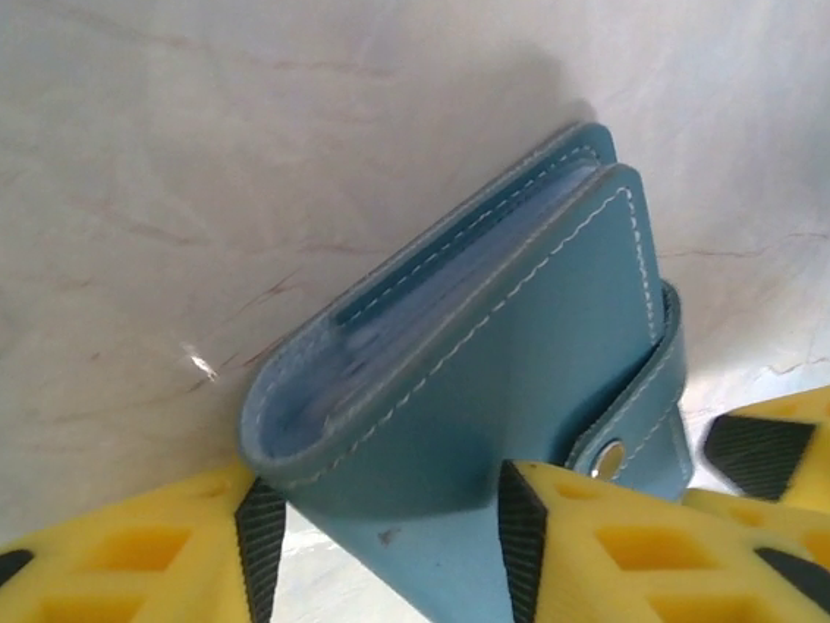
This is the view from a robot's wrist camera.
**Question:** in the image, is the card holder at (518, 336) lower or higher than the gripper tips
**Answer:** The card holder at (518, 336) is higher in the image.

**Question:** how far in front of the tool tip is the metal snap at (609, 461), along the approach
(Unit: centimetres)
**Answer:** The approach depth from the fingertips to the metal snap at (609, 461) is about 1.3 centimetres.

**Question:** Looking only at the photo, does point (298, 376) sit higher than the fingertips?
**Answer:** Yes.

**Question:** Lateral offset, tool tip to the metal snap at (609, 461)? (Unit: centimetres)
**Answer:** I need to move sideways to line up with the metal snap at (609, 461), and the move is 4.1 centimetres right.

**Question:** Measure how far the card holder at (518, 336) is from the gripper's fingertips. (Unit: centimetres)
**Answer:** The straight-line distance between the gripper tips and the card holder at (518, 336) is 3.3 centimetres.

